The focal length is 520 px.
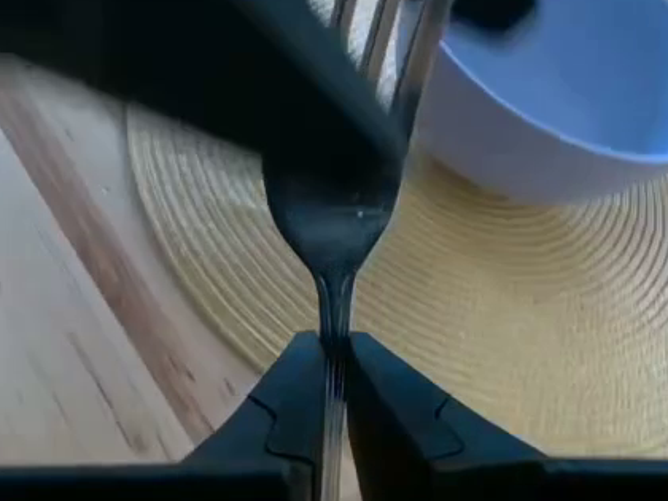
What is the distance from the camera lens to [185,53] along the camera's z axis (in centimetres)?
4.7

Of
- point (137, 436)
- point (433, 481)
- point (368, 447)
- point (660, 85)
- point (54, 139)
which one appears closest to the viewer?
point (433, 481)

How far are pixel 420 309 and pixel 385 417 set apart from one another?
158mm

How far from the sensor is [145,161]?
226mm

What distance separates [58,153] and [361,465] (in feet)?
0.654

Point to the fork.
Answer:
(347, 215)

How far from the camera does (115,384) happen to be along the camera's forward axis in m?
0.177

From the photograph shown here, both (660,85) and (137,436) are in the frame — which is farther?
(660,85)

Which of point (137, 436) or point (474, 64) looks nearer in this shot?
point (137, 436)

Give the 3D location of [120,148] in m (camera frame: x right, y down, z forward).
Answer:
(-0.098, -0.046, 0.228)

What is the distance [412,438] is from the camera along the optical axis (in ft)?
0.207

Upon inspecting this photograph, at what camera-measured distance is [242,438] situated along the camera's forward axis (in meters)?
0.062

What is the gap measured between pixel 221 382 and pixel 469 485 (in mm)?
153

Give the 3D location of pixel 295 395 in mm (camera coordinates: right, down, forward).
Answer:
(-6, 21, 74)

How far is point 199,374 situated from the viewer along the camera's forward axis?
18.7 cm

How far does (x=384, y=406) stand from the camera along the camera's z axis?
2.85 inches

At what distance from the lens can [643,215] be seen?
0.973 ft

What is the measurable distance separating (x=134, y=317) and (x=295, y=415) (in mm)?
142
